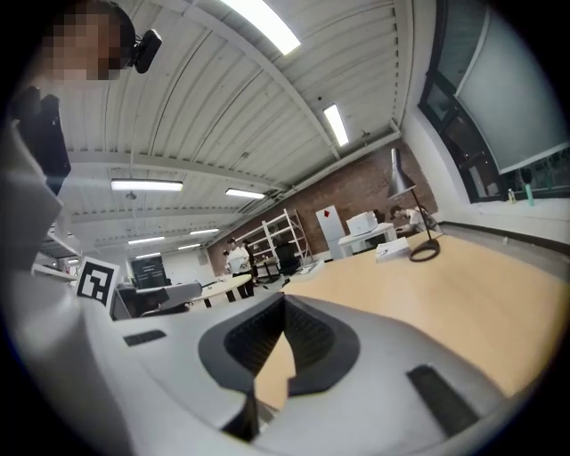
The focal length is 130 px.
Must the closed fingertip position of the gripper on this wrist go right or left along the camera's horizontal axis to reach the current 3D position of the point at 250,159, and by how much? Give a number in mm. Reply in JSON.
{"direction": "left", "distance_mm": 705}

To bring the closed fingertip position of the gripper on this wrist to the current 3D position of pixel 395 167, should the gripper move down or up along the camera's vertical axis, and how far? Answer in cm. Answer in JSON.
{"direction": "up", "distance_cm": 31.9}

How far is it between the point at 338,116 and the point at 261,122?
1228 mm

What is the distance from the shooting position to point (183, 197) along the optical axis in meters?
2.884

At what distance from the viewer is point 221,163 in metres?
2.391

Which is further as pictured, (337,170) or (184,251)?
(184,251)

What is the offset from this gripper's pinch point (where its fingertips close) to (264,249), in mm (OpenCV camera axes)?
(-715, 877, 4830)

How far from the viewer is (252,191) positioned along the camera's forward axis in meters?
4.064

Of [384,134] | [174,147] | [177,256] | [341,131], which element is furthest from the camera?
[177,256]

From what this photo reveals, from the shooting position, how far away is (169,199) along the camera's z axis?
2.690m

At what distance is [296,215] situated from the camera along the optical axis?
178.02 inches

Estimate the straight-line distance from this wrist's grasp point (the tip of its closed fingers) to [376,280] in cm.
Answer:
55.4

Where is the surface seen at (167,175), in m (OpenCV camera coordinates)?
(-2.203, -0.952, 1.970)

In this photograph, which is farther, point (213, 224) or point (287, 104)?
point (213, 224)

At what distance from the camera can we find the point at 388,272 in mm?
469

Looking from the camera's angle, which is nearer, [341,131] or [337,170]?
[341,131]

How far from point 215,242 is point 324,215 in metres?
4.887

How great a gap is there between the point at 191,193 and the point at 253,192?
5.247 feet

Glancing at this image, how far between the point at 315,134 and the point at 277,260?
3.638 m

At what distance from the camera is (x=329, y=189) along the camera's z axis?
389.6cm

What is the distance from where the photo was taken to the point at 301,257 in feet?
12.519

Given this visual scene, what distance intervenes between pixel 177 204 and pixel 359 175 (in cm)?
509.1

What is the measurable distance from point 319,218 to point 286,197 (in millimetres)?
1639

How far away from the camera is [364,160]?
322.0 centimetres

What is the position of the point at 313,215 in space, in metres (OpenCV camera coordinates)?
(0.964, -0.297, 4.250)

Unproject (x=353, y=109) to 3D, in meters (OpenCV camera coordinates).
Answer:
(1.317, -2.219, 1.900)

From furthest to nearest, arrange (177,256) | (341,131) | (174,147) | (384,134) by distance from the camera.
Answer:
(177,256)
(384,134)
(341,131)
(174,147)
